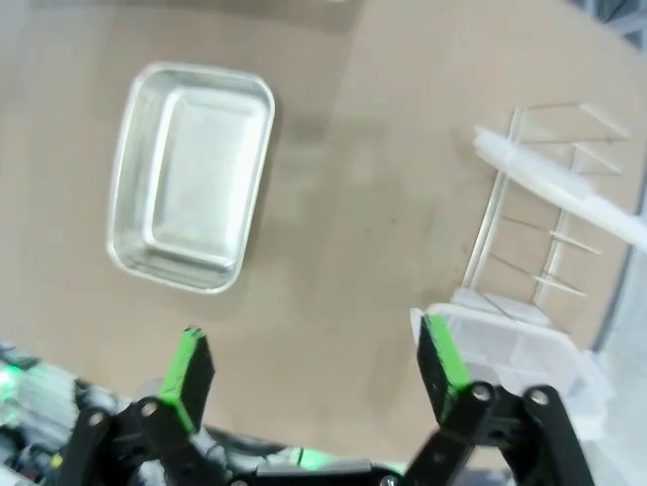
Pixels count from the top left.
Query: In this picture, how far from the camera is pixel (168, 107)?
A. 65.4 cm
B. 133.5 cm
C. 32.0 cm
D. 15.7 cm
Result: C
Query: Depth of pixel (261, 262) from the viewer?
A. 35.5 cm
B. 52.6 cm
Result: A
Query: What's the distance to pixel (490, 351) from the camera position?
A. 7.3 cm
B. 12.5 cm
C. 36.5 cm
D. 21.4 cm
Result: C
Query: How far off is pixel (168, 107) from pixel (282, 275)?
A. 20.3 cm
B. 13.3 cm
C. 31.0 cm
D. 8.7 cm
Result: A
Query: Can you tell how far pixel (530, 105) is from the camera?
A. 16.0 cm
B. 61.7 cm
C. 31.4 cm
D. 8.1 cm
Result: C
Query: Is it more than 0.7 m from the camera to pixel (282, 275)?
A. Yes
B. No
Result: B
